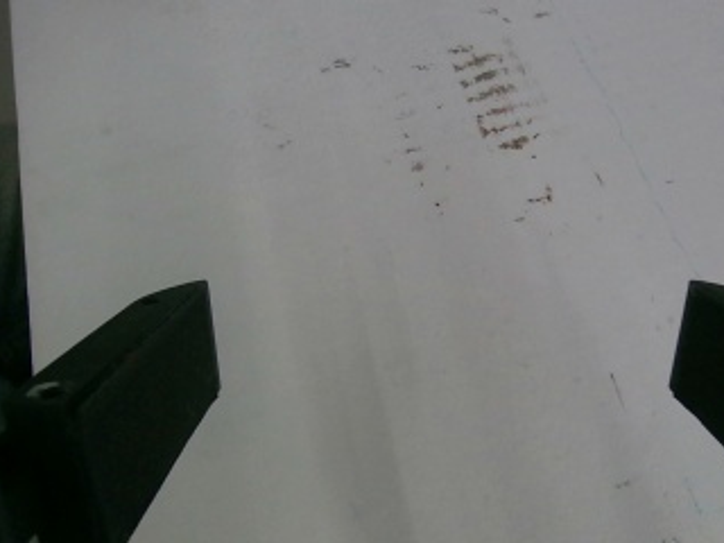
point (35, 98) further than 40 cm from cam
Reply YES or NO.
NO
From this vantage point, how far off is point (639, 265)?
It's roughly 23.2 cm from the lens.
Tell me the distance between point (354, 127) and point (315, 197).
Best guess: 4.5 cm.
Report the point-to-point distance between point (369, 229) and point (639, 265).
Looks like 13.4 cm.
